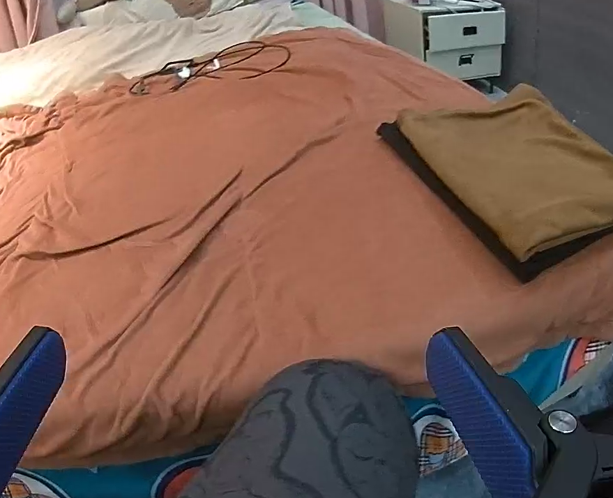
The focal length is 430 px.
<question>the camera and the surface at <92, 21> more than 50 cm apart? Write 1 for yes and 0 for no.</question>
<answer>1</answer>
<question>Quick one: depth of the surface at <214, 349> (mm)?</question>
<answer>The surface at <214, 349> sits about 370 mm away.</answer>
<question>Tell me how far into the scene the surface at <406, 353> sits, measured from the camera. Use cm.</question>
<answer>Close to 36.7 cm.</answer>
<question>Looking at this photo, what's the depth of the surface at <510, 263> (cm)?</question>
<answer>Somewhere near 39.9 cm.</answer>
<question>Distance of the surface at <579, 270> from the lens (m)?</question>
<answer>0.401 m.</answer>
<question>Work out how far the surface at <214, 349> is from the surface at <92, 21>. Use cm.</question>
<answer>It comes to 135.3 cm.</answer>
